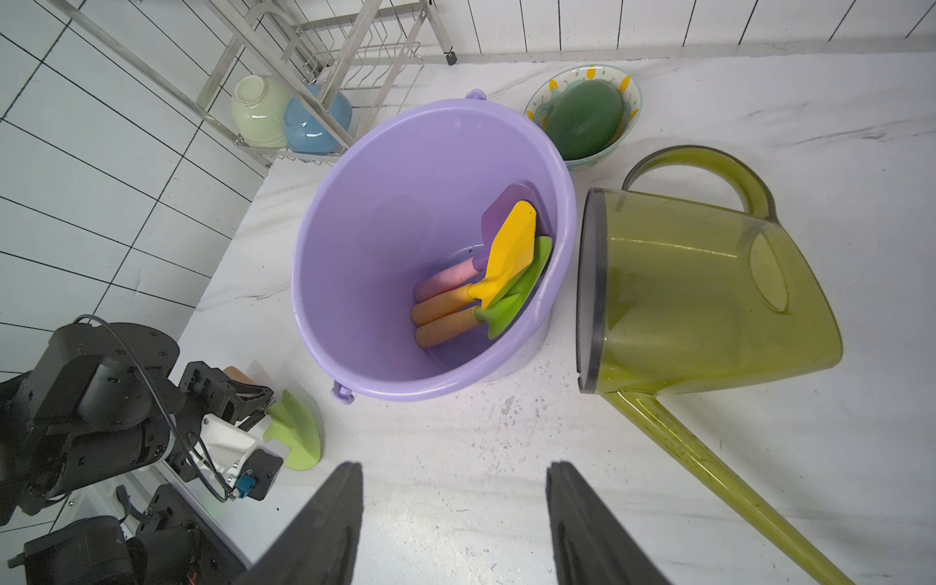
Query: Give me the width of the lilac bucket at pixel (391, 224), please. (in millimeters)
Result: About 203 mm.
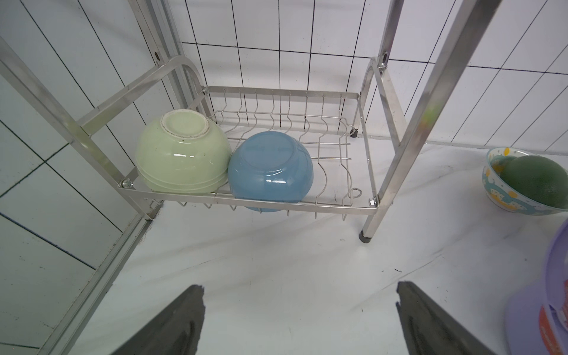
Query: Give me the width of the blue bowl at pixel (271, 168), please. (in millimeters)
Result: About 97 mm.
